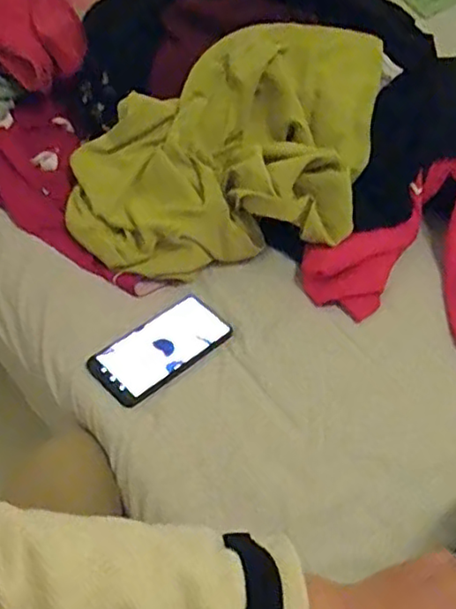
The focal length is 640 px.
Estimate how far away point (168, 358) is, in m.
0.729
